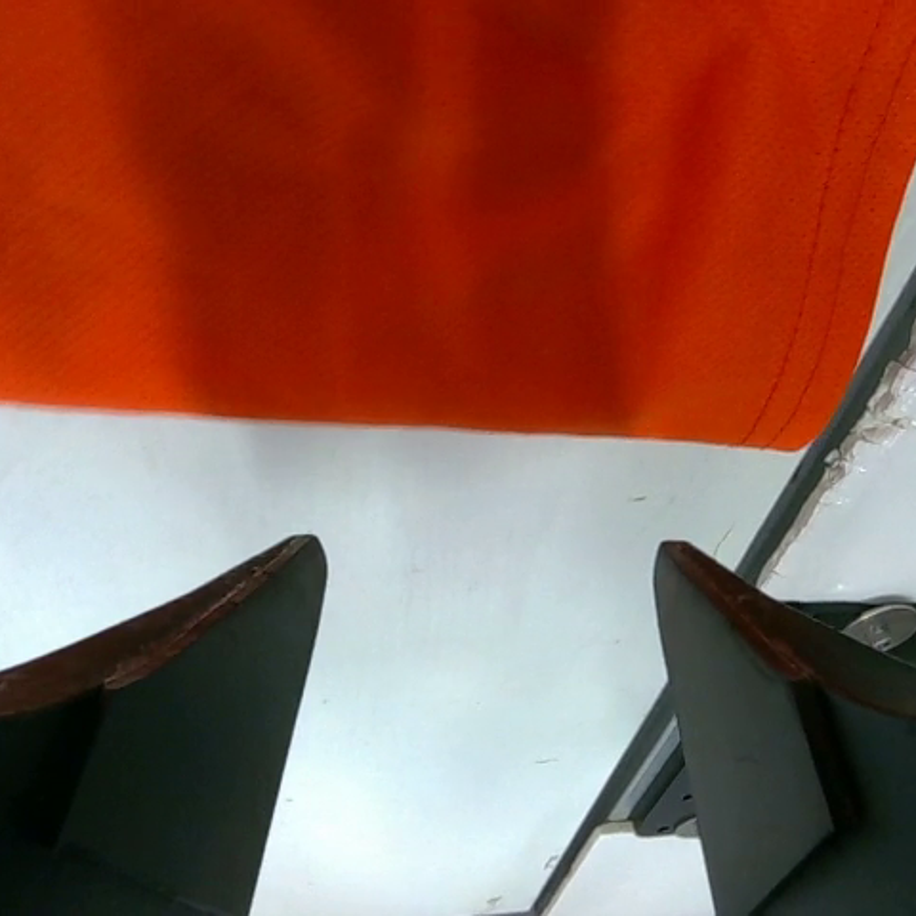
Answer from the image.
The Euclidean distance from the gripper fingertips to the orange cloth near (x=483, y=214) is 6 cm.
